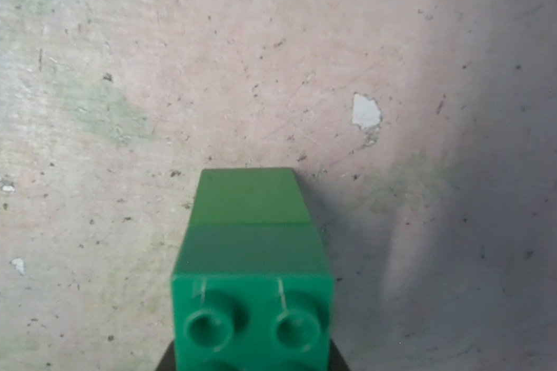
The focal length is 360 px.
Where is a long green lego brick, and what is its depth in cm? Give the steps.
Location: (252, 280)
Edge pixels: (174, 311), (330, 311)
Apparent span = 330 - 174 = 156 px
Actual span ≈ 3.1 cm
Depth = focal length × actual span / apparent span = 360 × 3.1 / 156 = 7.2 cm
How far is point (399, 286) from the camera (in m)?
0.140
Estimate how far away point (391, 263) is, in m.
0.137
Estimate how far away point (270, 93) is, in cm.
11.8
